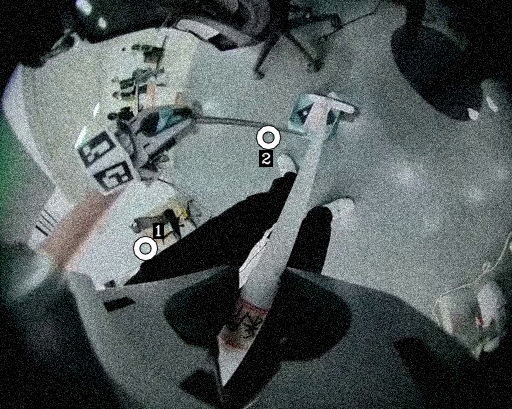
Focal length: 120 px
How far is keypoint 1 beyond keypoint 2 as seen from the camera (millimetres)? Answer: ~1508 mm.
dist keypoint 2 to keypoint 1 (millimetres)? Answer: ~3499 mm.
